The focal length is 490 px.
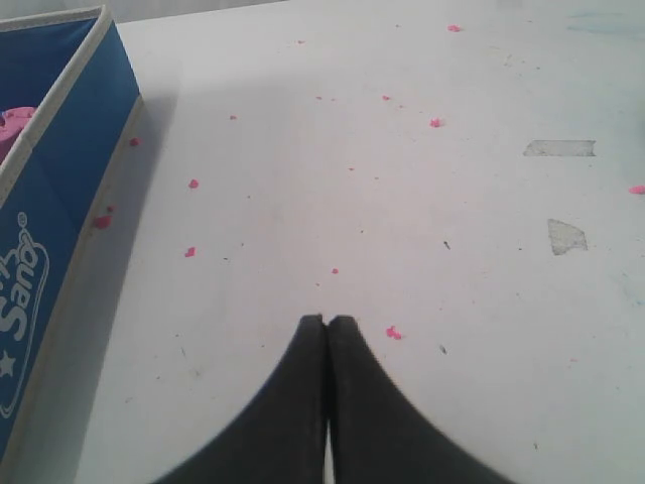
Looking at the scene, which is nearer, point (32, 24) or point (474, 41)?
point (32, 24)

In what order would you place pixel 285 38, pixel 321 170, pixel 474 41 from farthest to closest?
pixel 285 38
pixel 474 41
pixel 321 170

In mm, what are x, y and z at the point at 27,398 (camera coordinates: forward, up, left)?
(264, -94, 155)

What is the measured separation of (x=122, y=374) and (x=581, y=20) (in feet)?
1.800

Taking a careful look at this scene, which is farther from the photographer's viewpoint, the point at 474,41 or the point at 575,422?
the point at 474,41

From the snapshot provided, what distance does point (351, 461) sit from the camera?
64mm

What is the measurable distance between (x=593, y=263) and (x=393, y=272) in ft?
0.386

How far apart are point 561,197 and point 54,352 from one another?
336mm

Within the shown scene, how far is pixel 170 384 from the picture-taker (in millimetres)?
268

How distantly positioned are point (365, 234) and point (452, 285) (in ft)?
0.222

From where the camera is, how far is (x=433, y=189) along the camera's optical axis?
0.360 m

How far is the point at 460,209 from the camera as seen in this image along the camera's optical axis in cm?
34.2

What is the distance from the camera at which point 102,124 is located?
0.395m

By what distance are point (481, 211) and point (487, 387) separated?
13.0 cm

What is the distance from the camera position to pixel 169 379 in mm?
270

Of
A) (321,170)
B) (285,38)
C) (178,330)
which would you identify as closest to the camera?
(178,330)

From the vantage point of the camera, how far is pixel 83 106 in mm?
363

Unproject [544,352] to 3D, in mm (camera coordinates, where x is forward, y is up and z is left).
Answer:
(260, -68, -116)

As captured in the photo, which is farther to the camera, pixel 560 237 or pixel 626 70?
pixel 626 70

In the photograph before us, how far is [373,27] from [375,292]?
37.7 cm

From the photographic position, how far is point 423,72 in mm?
486

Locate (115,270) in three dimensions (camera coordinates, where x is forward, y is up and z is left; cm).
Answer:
(33.2, -3.3, 13.7)

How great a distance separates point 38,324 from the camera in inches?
11.04
